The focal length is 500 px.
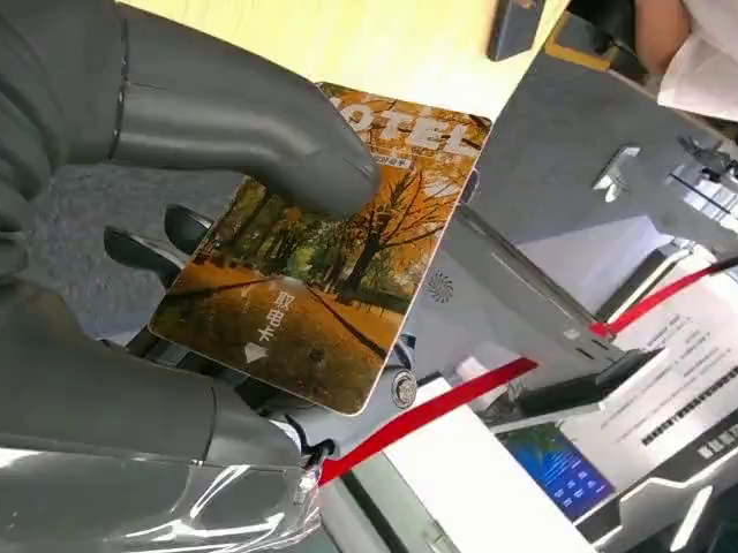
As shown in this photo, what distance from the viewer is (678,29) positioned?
2.600 ft

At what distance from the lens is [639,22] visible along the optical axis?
81.6cm

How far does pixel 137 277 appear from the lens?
1456 mm

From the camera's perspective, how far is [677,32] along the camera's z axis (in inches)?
31.38
